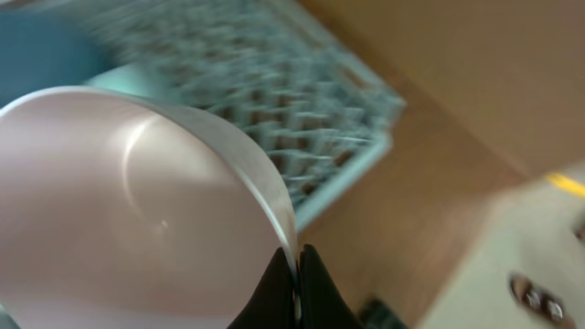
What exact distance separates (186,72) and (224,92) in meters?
0.073

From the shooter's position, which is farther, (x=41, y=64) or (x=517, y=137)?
(x=517, y=137)

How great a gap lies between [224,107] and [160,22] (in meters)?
0.208

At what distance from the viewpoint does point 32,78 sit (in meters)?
0.320

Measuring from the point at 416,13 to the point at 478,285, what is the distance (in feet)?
1.372

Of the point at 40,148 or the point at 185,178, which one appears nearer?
the point at 40,148

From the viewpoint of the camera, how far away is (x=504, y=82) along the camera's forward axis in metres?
0.437

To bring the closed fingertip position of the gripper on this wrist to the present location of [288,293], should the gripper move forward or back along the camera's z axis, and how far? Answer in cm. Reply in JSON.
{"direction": "back", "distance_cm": 2.8}

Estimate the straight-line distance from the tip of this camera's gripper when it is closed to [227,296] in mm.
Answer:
60

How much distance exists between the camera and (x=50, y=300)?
0.394 feet

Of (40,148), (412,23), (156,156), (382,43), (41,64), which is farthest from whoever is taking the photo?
(382,43)

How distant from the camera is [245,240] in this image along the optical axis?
0.455ft

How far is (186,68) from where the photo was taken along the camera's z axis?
479 mm

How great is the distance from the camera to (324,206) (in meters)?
0.415

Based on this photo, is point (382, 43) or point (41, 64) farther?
point (382, 43)

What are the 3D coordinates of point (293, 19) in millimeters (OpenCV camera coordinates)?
(7, -240, 494)

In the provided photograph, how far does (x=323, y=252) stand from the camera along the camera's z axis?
1.288ft

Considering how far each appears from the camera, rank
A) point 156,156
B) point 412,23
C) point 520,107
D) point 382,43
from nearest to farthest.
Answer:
1. point 156,156
2. point 520,107
3. point 412,23
4. point 382,43

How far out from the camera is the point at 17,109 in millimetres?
96

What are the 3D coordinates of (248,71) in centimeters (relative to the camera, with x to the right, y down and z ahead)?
(-6.9, -15.1, 49.0)

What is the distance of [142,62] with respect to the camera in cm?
46.9

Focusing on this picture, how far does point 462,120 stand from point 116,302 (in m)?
0.567

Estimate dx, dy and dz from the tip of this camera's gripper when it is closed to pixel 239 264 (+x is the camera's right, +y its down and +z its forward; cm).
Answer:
(-2.3, 1.3, 4.5)

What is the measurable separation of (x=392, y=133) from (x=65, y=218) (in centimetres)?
46.0

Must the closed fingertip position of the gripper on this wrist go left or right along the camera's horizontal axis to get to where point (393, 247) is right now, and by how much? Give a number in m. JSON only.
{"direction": "right", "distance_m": 0.145}

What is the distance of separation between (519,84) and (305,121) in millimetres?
314

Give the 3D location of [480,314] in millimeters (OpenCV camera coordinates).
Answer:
(252, 200, 388)
